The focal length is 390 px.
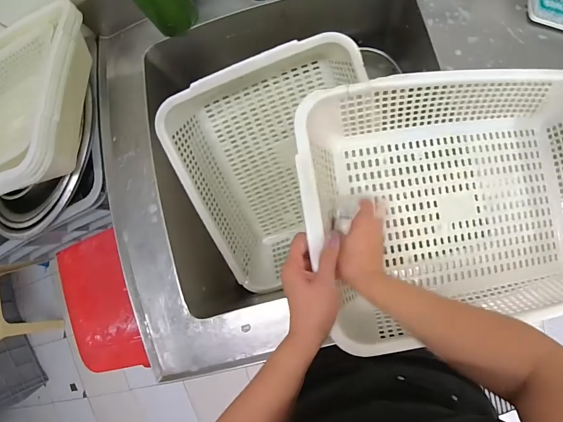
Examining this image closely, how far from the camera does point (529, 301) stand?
439 millimetres

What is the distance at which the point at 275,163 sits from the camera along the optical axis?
2.596 ft

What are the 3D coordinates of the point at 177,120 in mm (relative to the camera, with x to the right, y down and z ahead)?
(-188, -158, 657)

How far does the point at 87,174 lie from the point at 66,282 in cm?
52.0

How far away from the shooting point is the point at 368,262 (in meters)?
0.472

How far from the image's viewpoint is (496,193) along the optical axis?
0.546 meters

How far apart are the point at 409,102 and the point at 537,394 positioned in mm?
412

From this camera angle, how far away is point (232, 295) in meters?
0.822

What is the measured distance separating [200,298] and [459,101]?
0.536 meters

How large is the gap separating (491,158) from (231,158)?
49.2 cm

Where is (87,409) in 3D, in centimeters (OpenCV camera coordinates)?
(-101.7, 87.5, 154.6)

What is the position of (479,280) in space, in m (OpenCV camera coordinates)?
(0.304, 0.105, 0.539)

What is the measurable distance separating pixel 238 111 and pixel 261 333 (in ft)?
1.349

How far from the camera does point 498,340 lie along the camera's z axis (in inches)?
12.39

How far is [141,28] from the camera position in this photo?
2.306 feet

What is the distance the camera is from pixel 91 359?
999 mm

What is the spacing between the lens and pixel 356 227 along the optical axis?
0.495m
